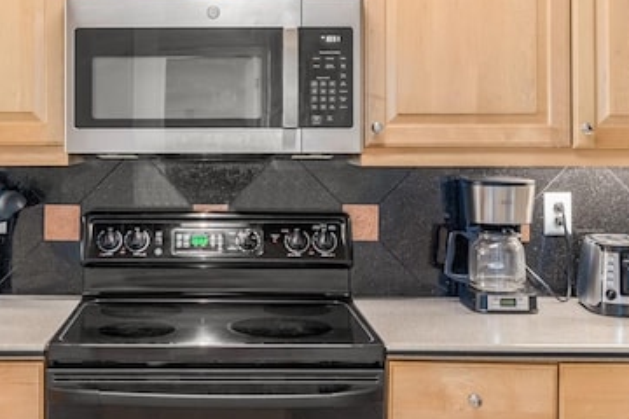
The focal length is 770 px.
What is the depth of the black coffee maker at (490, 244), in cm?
206.6
